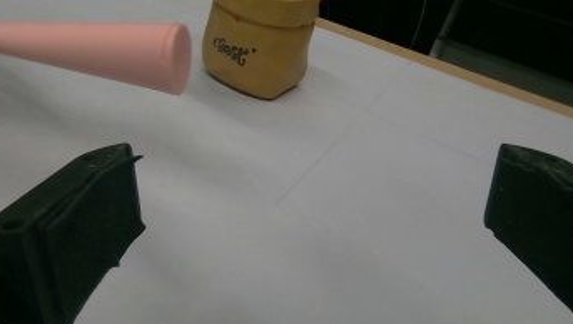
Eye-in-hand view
Prompt: At which pixel can you see a pot, and how far away, in inches?
Response: <263, 29>, 9 inches

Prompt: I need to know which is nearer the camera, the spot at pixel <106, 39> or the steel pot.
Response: Not in view

